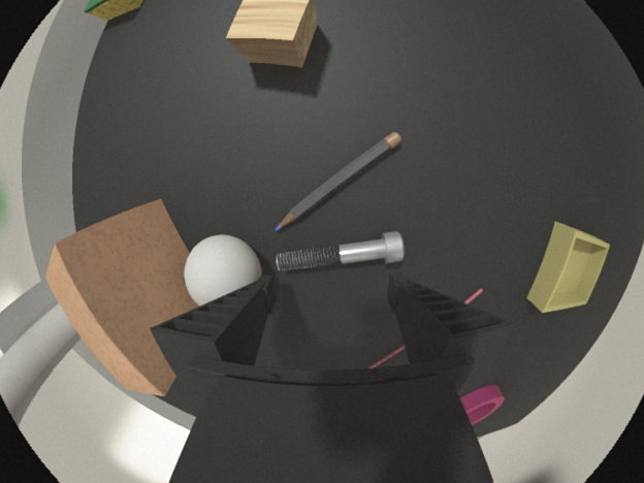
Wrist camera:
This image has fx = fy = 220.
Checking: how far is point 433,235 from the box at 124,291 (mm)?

191

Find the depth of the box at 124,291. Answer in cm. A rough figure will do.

8

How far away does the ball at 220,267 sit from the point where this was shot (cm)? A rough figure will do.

10

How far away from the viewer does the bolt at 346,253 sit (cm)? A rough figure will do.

13

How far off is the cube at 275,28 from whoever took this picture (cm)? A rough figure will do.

7

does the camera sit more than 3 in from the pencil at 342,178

Yep.

